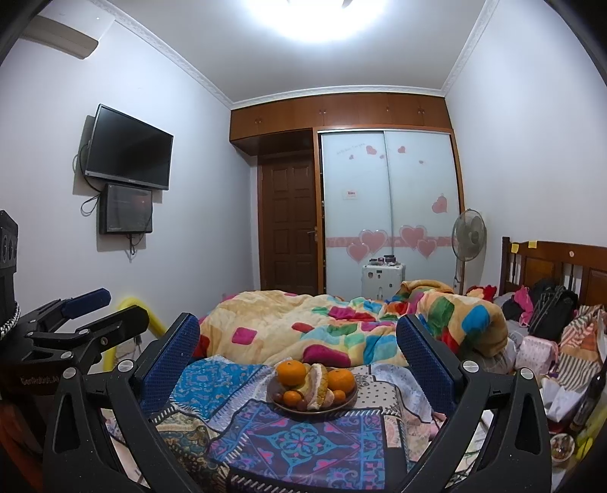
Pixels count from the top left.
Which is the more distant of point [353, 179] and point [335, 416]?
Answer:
point [353, 179]
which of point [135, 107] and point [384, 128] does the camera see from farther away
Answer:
point [384, 128]
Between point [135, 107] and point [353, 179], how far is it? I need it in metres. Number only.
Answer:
2.06
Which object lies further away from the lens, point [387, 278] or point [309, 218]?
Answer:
point [309, 218]
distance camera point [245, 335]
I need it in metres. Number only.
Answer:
0.85
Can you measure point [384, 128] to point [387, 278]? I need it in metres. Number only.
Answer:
1.53
